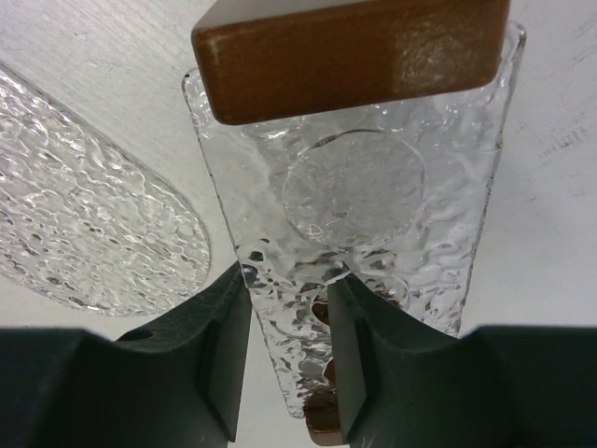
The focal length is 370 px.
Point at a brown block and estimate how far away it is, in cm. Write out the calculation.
Position in the image: (276, 58)
Edge pixels: (198, 62), (498, 62)
Size in the image = 498 - 198 = 300 px
Physical size ≈ 5.7 cm
Distance = focal length · physical size / size in the image = 370 · 5.7 / 300 = 7.0 cm
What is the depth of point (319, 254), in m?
0.117
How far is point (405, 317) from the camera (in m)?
0.087
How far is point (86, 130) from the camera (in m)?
0.157
